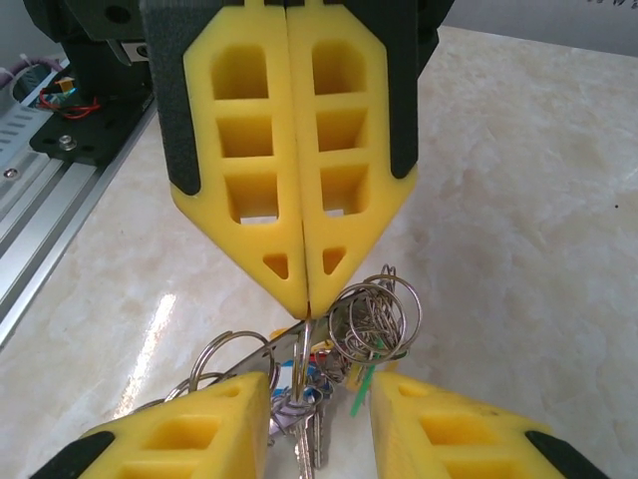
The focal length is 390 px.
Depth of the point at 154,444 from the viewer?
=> 6.6 cm
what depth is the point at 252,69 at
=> 7.8 cm
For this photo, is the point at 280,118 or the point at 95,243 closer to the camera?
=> the point at 280,118
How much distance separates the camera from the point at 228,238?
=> 7.9 cm
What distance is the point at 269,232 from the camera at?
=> 8.0 cm
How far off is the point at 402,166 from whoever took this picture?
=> 8.1 cm
